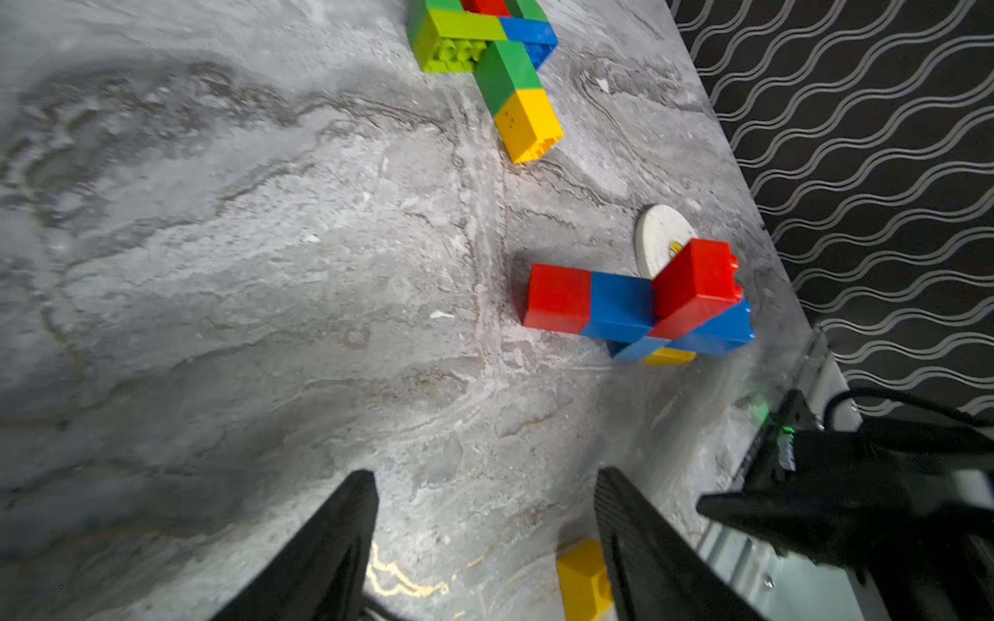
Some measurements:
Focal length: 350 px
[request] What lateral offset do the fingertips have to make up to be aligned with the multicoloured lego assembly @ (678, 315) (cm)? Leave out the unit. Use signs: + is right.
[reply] 10.3
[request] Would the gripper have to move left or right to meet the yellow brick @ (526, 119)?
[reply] right
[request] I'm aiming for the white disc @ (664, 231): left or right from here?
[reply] right
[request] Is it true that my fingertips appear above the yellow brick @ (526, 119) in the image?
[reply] no
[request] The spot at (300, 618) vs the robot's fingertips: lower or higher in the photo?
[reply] lower
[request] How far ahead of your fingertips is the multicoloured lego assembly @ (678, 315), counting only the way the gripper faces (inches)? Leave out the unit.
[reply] 4.0
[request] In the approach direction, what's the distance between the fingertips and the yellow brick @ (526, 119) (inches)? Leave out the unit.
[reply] 8.7
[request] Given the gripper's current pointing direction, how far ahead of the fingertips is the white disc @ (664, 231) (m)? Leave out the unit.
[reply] 0.288
